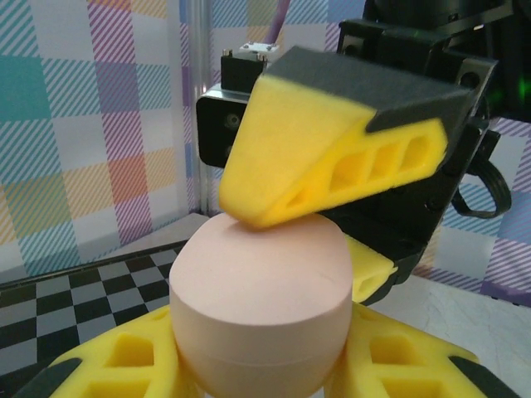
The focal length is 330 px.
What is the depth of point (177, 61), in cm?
72.3
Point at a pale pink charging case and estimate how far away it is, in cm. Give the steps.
Position in the image: (257, 290)
Edge pixels: (170, 305), (351, 305)
Apparent span = 351 - 170 = 181 px
True span ~ 3.5 cm
Distance = focal length * true span / apparent span = 330 * 3.5 / 181 = 6.4 cm
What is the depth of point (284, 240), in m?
0.075
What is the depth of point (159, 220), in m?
0.767
